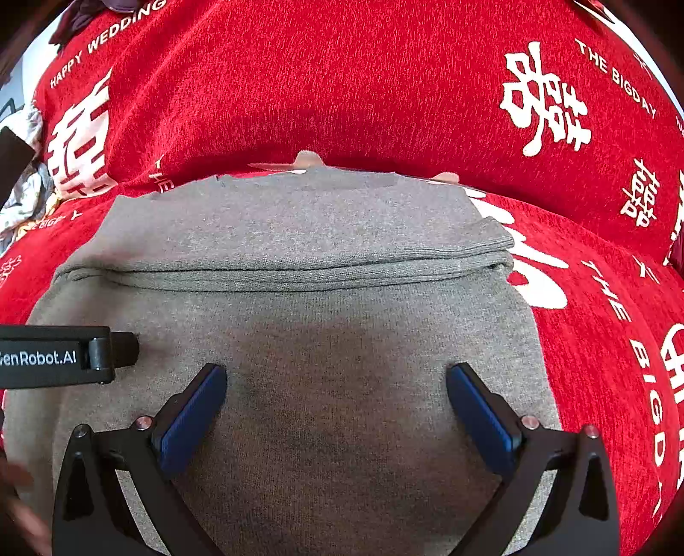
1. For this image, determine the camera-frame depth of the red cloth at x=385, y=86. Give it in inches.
9.2 inches
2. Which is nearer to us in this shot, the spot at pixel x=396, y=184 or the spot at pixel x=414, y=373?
The spot at pixel x=414, y=373
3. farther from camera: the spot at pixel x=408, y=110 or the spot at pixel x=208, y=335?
The spot at pixel x=408, y=110
